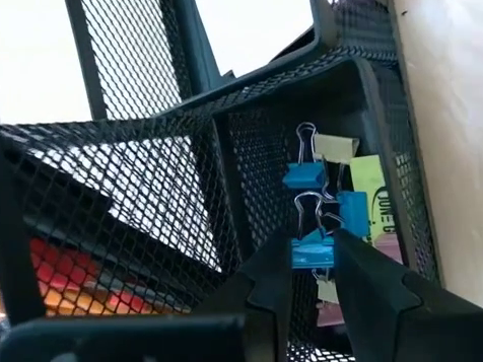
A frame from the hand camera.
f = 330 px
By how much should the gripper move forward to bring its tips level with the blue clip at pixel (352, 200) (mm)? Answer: 18 millimeters
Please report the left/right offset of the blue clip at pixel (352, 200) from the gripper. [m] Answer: 0.017 meters right
